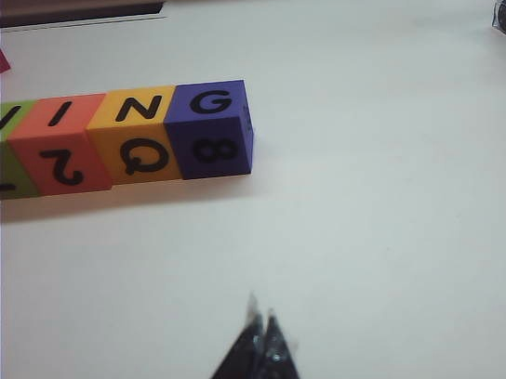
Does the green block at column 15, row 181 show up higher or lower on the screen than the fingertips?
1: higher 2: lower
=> 1
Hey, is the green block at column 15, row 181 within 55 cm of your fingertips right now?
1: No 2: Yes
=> 2
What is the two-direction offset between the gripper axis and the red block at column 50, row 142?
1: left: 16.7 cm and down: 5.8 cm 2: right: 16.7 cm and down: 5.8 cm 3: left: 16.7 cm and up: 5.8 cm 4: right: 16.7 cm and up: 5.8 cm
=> 1
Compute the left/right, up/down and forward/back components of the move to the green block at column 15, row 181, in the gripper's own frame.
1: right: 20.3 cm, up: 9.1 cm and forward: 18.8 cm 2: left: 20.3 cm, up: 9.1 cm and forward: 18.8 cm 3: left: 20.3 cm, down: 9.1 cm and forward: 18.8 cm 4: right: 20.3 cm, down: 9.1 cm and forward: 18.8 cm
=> 3
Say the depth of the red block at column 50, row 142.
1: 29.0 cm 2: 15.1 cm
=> 1
